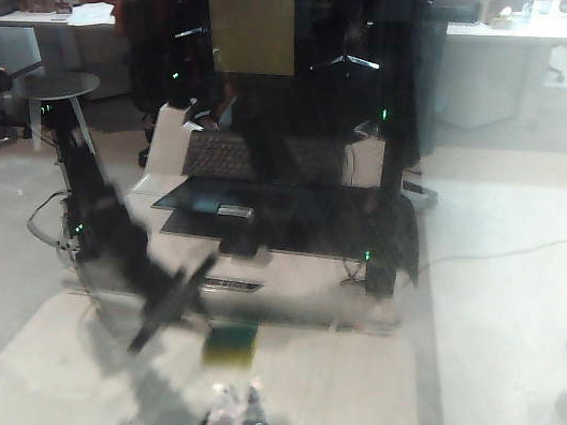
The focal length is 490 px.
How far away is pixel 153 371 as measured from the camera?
33.32 inches

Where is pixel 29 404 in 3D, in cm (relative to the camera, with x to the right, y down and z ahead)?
(-40.4, 30.5, 79.3)

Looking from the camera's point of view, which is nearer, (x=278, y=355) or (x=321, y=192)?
(x=278, y=355)

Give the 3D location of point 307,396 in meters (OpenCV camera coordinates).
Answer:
(0.039, 0.299, 0.804)

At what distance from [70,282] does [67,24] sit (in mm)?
2858

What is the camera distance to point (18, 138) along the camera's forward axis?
3.454 metres

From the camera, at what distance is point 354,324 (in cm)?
93.0

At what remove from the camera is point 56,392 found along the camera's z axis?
0.813 meters

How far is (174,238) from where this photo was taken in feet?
3.686

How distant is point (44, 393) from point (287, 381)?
39.6 cm

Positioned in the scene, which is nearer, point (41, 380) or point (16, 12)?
point (41, 380)

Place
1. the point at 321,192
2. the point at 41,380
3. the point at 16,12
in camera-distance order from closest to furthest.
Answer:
the point at 41,380, the point at 321,192, the point at 16,12

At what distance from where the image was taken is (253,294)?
38.19 inches

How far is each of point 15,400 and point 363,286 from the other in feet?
2.097

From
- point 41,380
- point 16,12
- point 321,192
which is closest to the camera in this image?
point 41,380

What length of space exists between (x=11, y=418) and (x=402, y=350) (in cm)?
65.0

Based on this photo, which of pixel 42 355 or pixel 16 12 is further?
pixel 16 12

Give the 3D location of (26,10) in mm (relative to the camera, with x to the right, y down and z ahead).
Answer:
(-1895, -1493, 3588)

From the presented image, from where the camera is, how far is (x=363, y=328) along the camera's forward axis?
925mm

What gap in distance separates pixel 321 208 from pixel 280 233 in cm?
12.8

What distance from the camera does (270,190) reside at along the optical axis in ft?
4.069

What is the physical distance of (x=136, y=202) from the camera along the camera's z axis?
1.248 m

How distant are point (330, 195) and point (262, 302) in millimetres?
368
